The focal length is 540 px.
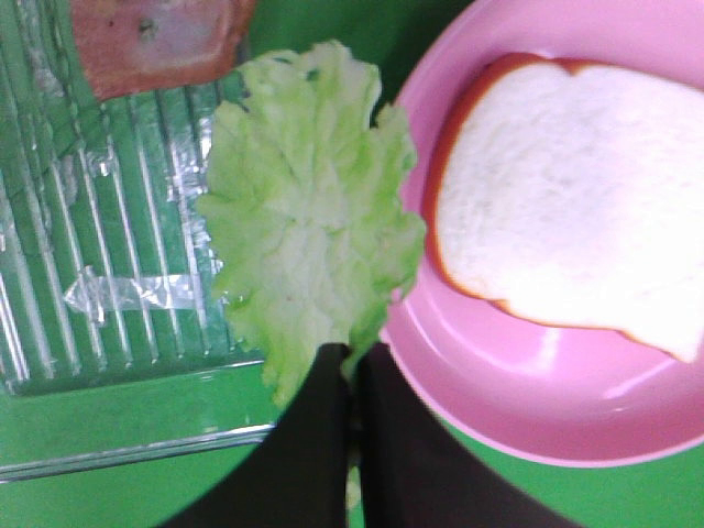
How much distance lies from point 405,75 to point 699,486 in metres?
0.256

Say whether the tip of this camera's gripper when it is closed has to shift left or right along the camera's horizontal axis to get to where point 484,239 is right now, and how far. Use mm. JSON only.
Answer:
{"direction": "right", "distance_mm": 52}

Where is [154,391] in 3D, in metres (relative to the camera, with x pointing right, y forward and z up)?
(-0.086, 0.241, -0.067)

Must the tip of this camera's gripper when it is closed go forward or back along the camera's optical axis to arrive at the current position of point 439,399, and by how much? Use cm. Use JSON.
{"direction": "forward", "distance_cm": 9.9}

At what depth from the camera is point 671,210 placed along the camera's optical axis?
20.5cm

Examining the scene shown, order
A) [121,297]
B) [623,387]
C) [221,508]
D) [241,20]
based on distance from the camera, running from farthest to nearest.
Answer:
[623,387], [121,297], [241,20], [221,508]

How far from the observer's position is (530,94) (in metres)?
0.195

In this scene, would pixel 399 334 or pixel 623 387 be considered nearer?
pixel 399 334

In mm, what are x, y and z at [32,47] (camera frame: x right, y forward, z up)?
(-116, 201, 70)

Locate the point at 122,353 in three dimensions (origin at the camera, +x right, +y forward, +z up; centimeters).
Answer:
(-9.7, 23.4, -4.9)

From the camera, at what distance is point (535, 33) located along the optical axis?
0.203m

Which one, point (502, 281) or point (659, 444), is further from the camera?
point (659, 444)

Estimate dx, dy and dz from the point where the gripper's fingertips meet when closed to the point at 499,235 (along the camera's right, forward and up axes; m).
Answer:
(0.058, 0.088, 0.033)

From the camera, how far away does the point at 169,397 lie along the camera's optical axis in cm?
24.3

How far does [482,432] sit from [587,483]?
9.1cm

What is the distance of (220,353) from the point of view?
23.7 centimetres

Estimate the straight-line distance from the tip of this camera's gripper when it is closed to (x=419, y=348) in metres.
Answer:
0.107

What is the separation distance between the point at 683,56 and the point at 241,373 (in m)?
0.223

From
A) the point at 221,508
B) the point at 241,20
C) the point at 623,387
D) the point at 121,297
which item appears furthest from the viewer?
the point at 623,387

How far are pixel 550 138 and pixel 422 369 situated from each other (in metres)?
0.102

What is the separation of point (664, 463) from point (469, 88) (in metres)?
0.214

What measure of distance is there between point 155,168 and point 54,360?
94 mm

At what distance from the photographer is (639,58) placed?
21.1cm

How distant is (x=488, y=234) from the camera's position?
208mm

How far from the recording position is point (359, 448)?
107 millimetres

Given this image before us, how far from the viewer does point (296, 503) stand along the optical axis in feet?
0.207
